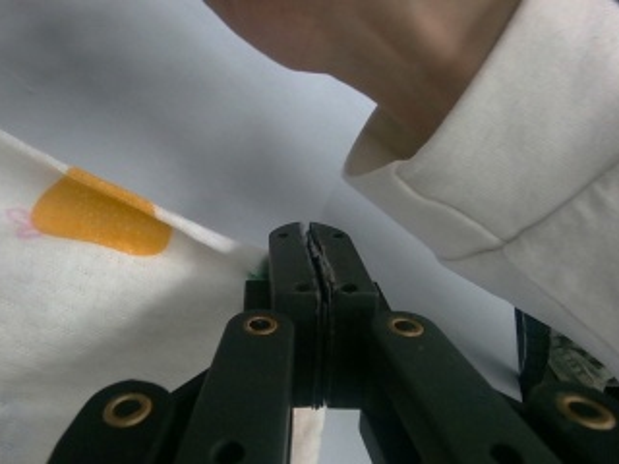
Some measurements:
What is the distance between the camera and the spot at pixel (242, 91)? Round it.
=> 20 centimetres
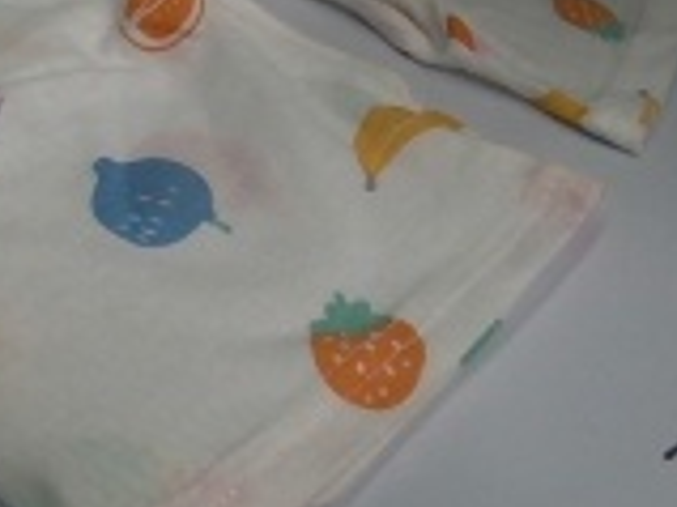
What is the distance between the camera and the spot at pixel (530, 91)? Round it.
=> 28 centimetres
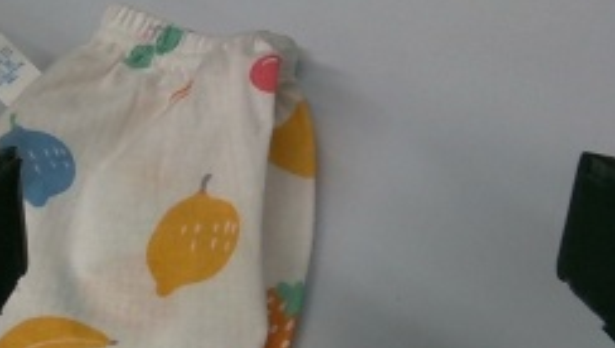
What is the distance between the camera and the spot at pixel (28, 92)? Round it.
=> 20 centimetres
